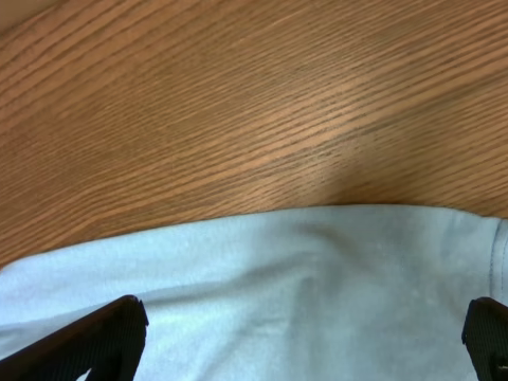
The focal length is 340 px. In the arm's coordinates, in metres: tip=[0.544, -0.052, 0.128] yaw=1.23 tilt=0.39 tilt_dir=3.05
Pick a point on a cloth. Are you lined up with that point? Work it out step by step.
Cloth: at (313, 292)
Going straight down, the gripper lands at: (326, 231)
Offset right in the picture ≈ -0.008 m
Offset up in the picture ≈ -0.041 m
Picture right, in the arm's axes = (cos(yaw), sin(yaw)) = (cos(1.23), sin(1.23)) = (0.334, 0.942)
Picture up, in the arm's axes = (-sin(yaw), cos(yaw)) = (-0.942, 0.334)
Move = offset right × picture right + offset up × picture up = -0.008 × (0.334, 0.942) + (-0.041) × (-0.942, 0.334) = (0.036, -0.021) m
Target = tip + move = (0.544, -0.052) + (0.036, -0.021) = (0.580, -0.073) m
Distance to move = √(0.036² + (-0.021)²) = 0.042 m
Lined up (within 0.02 m)? 0.042 ≥ 0.02, so no
